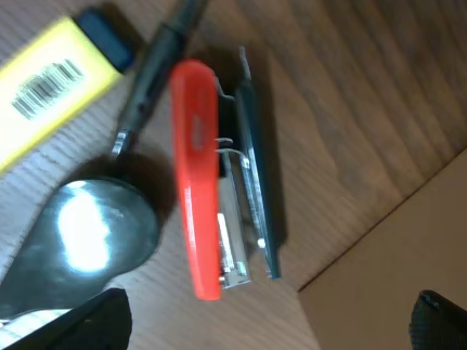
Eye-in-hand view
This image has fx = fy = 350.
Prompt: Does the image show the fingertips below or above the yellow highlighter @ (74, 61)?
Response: below

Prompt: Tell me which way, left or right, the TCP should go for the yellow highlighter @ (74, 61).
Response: left

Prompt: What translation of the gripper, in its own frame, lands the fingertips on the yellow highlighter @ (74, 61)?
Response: left: 64 millimetres, up: 58 millimetres, forward: 52 millimetres

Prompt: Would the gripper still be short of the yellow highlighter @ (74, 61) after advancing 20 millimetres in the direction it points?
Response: yes

